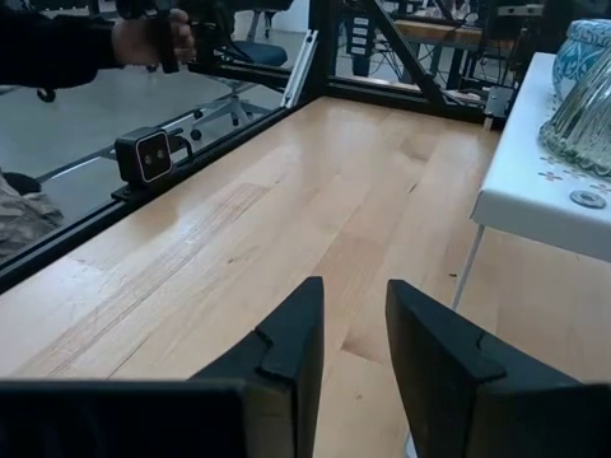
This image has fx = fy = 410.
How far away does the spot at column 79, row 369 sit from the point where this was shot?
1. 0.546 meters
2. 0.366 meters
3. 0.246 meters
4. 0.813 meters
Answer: 3
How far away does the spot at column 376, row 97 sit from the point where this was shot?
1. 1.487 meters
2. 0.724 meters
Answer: 2
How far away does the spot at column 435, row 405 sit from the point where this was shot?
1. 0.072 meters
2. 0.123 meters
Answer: 1
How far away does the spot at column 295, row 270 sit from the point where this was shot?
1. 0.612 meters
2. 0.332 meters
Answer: 2
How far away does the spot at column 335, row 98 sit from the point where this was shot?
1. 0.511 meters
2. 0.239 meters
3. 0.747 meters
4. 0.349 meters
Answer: 3
